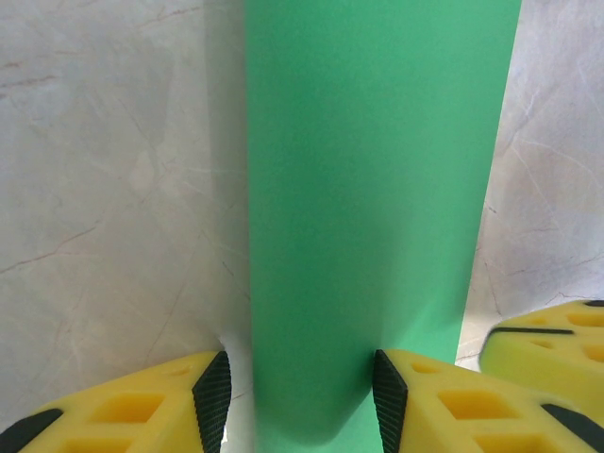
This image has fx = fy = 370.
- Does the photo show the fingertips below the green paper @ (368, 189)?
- Yes.
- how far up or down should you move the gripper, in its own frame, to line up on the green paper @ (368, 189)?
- 41 mm up.
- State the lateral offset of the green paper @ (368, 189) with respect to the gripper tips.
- 17 mm right.
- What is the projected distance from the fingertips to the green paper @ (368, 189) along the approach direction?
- About 19 mm.
